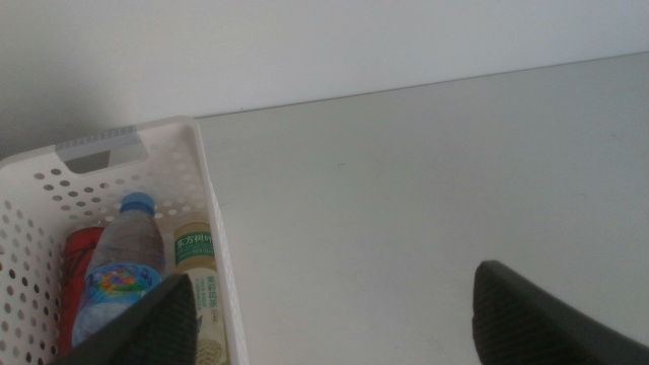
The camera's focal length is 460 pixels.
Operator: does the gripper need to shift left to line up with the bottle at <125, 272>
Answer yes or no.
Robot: Yes
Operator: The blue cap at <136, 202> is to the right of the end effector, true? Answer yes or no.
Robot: No
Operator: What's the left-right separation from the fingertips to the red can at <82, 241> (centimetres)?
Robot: 24.1 centimetres to the left
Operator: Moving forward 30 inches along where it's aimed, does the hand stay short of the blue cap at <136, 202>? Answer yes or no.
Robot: No
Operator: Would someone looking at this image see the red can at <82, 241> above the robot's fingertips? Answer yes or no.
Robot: Yes
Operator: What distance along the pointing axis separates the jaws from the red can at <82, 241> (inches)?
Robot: Roughly 11.9 inches
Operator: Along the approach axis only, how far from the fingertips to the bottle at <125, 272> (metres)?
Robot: Roughly 0.219 metres
